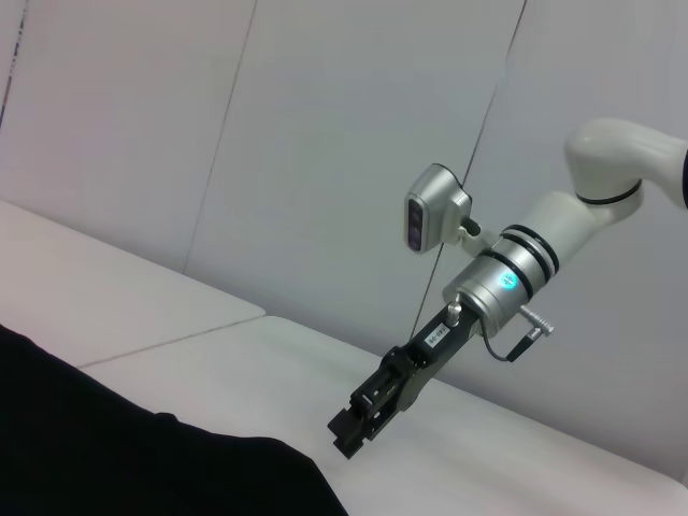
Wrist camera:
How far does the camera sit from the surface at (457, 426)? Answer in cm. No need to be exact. roughly 72 centimeters
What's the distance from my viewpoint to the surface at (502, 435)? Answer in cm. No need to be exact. roughly 73 centimeters
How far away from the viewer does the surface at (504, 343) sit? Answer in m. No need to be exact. roughly 0.85 meters
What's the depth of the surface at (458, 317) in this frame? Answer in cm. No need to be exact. roughly 52 centimeters
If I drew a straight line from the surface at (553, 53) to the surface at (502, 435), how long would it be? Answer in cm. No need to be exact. roughly 47 centimeters
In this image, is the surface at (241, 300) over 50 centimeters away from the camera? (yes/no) yes
